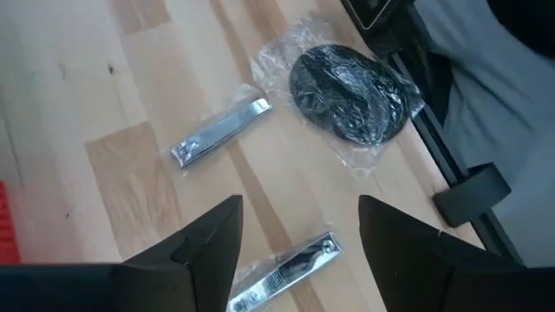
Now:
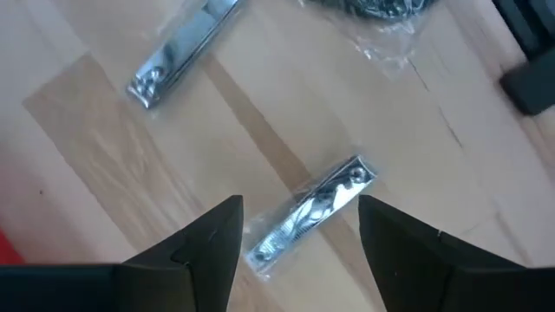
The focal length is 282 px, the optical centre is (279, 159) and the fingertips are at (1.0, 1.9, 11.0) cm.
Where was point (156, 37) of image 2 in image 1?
[199, 123]
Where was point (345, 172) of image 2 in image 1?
[319, 243]
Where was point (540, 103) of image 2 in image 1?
[459, 218]
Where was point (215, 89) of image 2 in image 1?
[233, 166]
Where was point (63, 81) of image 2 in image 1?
[122, 136]
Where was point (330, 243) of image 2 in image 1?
[299, 307]
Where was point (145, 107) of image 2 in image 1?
[179, 166]
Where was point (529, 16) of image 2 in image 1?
[450, 162]
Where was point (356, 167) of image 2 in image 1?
[328, 240]
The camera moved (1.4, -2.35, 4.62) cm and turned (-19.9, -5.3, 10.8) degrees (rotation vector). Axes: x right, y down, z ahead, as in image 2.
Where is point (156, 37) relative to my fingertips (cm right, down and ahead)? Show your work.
In image 1: (199, 123)
Lens distortion: small
With the camera's turn undone = (199, 123) rotated by (19.9, 5.3, -10.8) degrees = (205, 32)
Disparity in x = 205 - 156 = 49 px
Pixels from centre = 205 - 279 = -74 px
Depth = (focal length × move right - pixels from centre × move ahead) / disparity = (282 × 1.4 - (-74) × 4.62) / 49 = (394.8 - (-341.88)) / 49 = 736.68 / 49 = 15.0 cm
Right of the camera = (x - centre x) × depth / focal length = (156 - 279) × 15.0 / 282 = -6.5 cm
Down from the camera = (y - centre y) × depth / focal length = (37 - 159) × 15.0 / 282 = -6.5 cm
Offset = (right, down, depth) - fingertips = (-6.5, -6.5, 15.0) - (1.0, 1.9, 11.0) = (-7.5, -8.4, 4.0) cm
Would closing now pinch that exact spot? no
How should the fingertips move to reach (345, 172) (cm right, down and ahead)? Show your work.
In image 1: (319, 243)
Lens distortion: small
With the camera's turn undone = (319, 243) rotated by (19.9, 5.3, -10.8) degrees = (350, 133)
Disparity in y = 133 - 172 = -39 px
Pixels from centre = 133 - 159 = -26 px
Depth = (focal length × move down - pixels from centre × move ahead) / disparity = (282 × (-2.35) - (-26) × 4.62) / (-39) = (-662.7 - (-120.12)) / (-39) = -542.58 / (-39) = 13.9 cm
Right of the camera = (x - centre x) × depth / focal length = (345 - 279) × 13.9 / 282 = 3.3 cm
Down from the camera = (y - centre y) × depth / focal length = (172 - 159) × 13.9 / 282 = 0.6 cm
Offset = (right, down, depth) - fingertips = (3.3, 0.6, 13.9) - (1.0, 1.9, 11.0) = (2.3, -1.3, 2.9) cm
Would closing now pinch that exact spot? no
